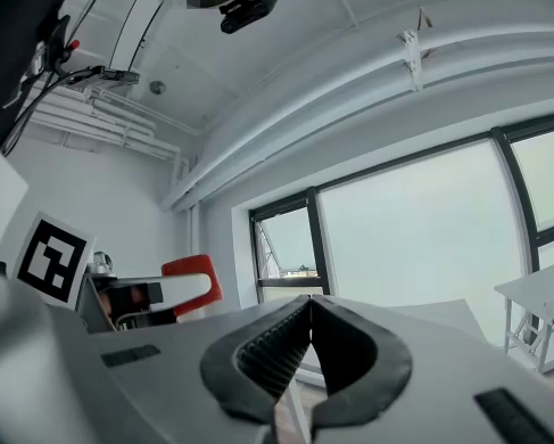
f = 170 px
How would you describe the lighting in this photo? Bright daylight comes in through the windows, leaving the room evenly lit in cool tones.
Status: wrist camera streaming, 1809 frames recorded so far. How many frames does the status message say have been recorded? 1809 frames
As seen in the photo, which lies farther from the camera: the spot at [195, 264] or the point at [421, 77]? the point at [421, 77]
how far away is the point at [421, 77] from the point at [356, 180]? 0.905 meters
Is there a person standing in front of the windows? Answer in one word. No
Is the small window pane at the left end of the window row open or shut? Tilted open
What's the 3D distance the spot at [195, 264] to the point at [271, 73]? 2.295 meters
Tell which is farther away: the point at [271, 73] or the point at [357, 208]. the point at [271, 73]
